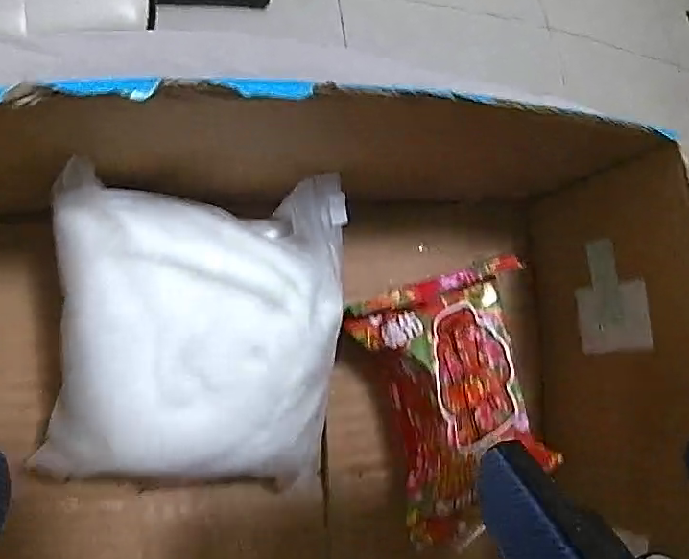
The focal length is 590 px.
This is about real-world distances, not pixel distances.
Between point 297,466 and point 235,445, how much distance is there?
3.9 cm

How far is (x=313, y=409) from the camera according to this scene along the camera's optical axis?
0.21 metres

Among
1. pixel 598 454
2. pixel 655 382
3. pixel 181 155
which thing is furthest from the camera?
pixel 598 454

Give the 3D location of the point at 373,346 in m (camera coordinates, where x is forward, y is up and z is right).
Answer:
(0.236, -0.027, 0.012)

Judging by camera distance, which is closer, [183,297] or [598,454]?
[183,297]

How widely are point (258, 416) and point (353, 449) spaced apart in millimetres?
81

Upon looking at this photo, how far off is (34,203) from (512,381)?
21.0 centimetres

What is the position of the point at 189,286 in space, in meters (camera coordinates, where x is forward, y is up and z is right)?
(0.178, -0.002, -0.048)

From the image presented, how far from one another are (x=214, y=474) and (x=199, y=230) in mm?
81

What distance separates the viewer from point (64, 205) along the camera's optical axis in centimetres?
17.3

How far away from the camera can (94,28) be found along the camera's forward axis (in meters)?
0.54

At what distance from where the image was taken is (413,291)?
0.23 m

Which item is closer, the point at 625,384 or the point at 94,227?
the point at 94,227

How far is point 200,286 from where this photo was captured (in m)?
0.18

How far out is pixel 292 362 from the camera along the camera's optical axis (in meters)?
0.19

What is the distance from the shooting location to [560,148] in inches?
8.24

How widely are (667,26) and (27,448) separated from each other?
2.05 metres

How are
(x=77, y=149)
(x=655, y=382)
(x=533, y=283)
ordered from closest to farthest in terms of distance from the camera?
1. (x=77, y=149)
2. (x=655, y=382)
3. (x=533, y=283)

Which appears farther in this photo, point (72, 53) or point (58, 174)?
point (72, 53)

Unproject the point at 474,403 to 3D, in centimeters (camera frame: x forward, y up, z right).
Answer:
(23.8, -5.1, 5.5)

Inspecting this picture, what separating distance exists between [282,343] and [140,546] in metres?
0.11

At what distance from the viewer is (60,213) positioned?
17.4cm

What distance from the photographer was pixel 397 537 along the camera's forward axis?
0.26m
